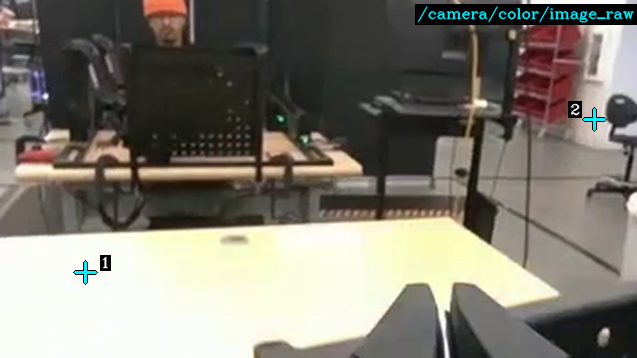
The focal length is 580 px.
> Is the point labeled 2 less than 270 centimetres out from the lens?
Nope.
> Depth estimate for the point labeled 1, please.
The depth is 127 centimetres.
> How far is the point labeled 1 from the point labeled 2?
485 centimetres
